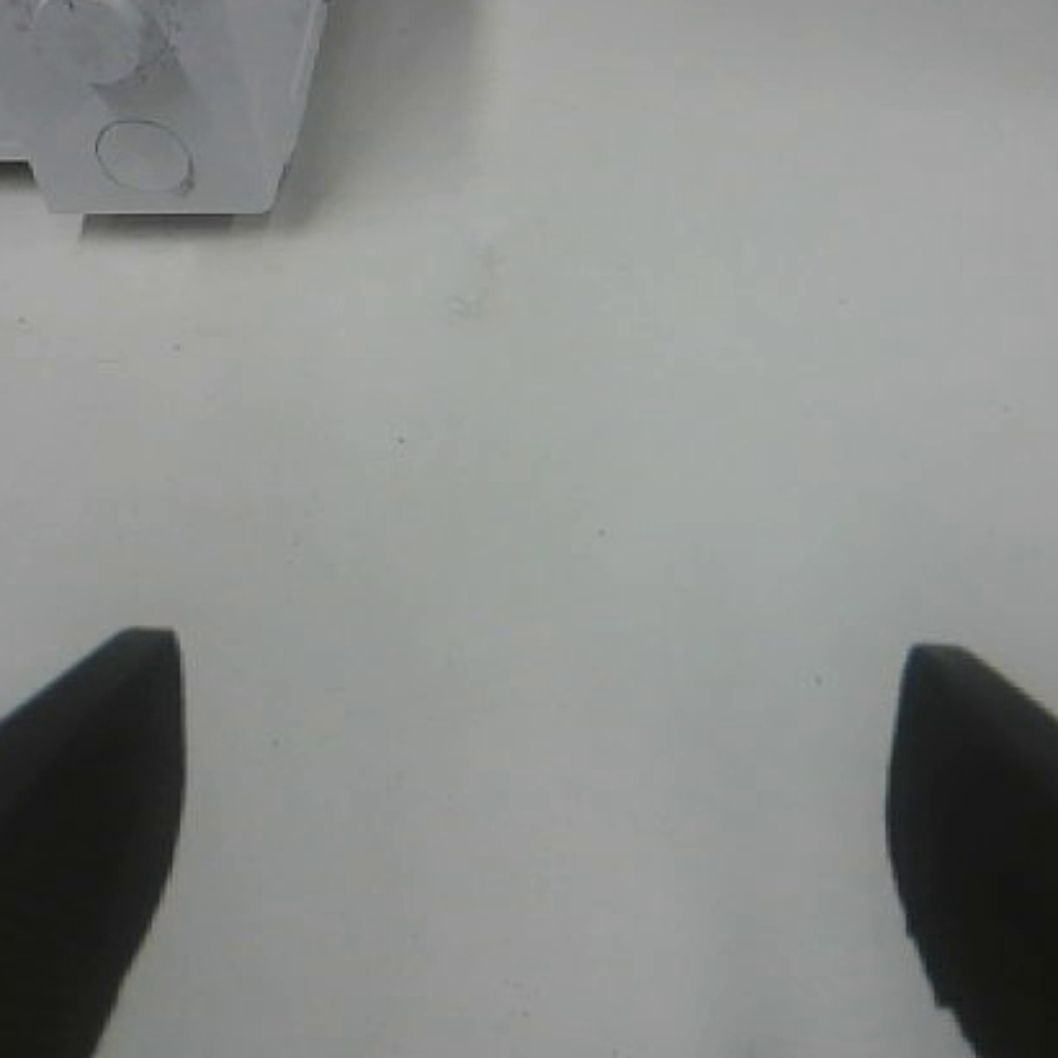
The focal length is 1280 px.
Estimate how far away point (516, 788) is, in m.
0.359
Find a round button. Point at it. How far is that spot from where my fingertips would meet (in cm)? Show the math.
Where the fingertips would meet: at (553, 727), depth ≈ 12.0 cm
Round button: at (142, 155), depth ≈ 49.3 cm
Forward = object depth − fingertip depth = 49.3 − 12.0 = 37.3 cm
Right of the fingertips ≈ -15.6 cm
Down from the fingertips ≈ -12.2 cm
Distance = √(forward² + right² + down²) = √(37.3² + (-15.6)² + (-12.2)²) = 42.2 cm
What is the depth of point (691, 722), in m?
0.371
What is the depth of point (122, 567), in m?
0.413
